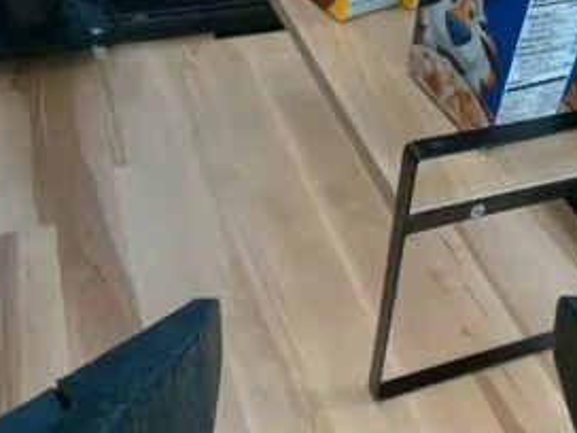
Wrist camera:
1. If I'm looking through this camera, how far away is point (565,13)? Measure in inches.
10.8 inches
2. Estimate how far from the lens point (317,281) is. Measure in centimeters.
45.4 centimeters
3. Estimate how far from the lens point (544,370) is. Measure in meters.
0.407 meters
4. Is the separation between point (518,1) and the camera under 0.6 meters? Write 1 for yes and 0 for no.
1
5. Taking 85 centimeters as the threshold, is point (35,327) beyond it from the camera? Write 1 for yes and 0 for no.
0
